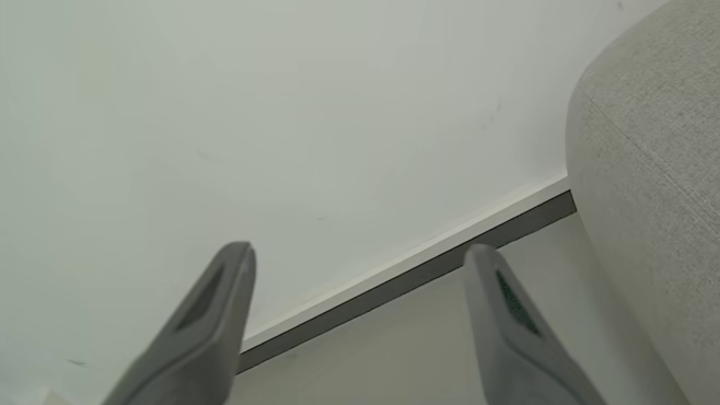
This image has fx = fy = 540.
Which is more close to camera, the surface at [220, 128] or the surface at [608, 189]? The surface at [608, 189]
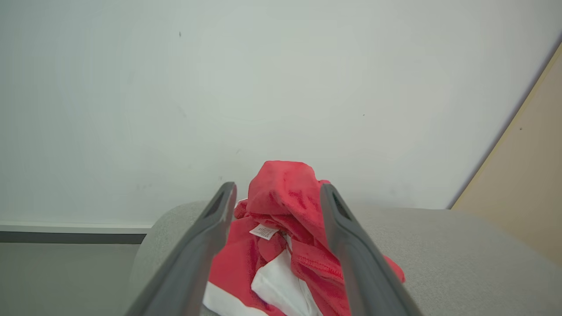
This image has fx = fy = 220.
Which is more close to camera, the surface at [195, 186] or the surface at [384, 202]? The surface at [195, 186]
